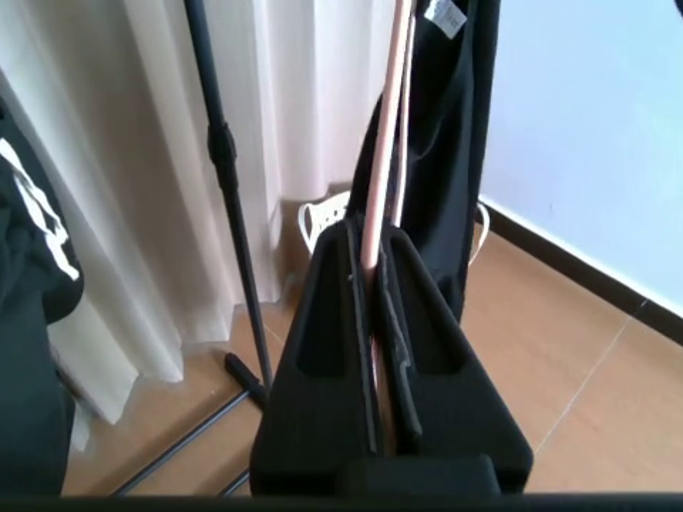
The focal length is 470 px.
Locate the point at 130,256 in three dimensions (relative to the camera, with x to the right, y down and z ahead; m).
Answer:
(-0.418, 0.001, 0.910)

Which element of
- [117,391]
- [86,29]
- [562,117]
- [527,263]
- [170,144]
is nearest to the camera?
[86,29]

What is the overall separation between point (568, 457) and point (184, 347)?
992mm

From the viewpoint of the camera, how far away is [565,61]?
118.8 centimetres

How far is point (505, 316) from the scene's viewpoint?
1.39 metres

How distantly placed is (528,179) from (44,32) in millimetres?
1280

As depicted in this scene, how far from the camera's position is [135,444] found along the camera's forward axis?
1.08 m

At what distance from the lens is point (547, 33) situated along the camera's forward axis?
1.19 metres

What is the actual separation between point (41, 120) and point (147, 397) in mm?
768

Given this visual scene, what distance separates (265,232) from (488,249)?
0.81 m

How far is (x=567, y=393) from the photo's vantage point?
4.040 feet

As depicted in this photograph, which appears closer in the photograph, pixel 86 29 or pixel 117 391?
pixel 86 29

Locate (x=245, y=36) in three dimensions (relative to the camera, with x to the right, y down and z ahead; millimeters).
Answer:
(-165, -376, 793)

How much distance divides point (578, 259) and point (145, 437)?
4.275 ft

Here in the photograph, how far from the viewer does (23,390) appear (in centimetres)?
35.4

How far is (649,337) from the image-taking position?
136.2 cm

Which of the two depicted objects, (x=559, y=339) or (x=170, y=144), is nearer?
(x=170, y=144)

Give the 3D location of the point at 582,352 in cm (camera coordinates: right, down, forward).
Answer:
(67.1, 26.8, 131.8)

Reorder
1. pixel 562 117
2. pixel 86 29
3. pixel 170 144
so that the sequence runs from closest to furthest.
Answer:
1. pixel 86 29
2. pixel 170 144
3. pixel 562 117

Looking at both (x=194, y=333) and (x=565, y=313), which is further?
(x=565, y=313)

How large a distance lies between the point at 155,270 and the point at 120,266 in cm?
16.4

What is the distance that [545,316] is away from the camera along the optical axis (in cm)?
139.8

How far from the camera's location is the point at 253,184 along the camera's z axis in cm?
102.7
